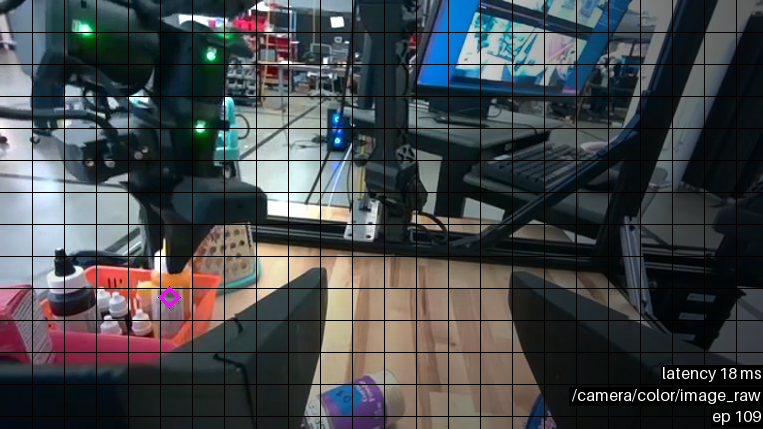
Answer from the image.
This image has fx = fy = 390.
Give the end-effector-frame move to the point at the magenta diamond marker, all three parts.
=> left: 21.7 cm / down: 14.1 cm / forward: 22.2 cm
